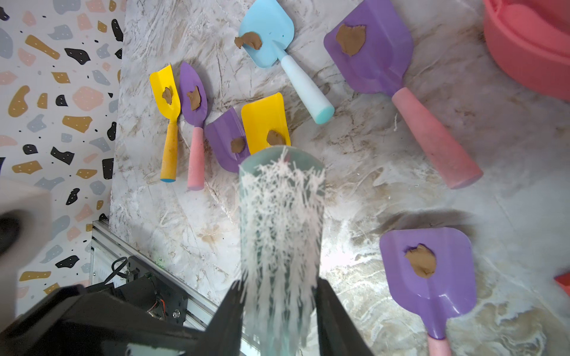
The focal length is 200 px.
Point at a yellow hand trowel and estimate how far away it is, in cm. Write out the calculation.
Pixel: (163, 84)
Edges: (162, 69), (174, 181)
Size in pixels = √((174 − 162)² + (181 − 69)²) = 113 px
Physical size ≈ 20.2 cm
Depth = focal length × physical size ÷ size in pixels = 200 × 20.2 ÷ 113 = 35.8 cm
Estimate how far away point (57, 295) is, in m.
0.119
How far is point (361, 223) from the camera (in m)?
0.234
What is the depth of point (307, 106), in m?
0.241
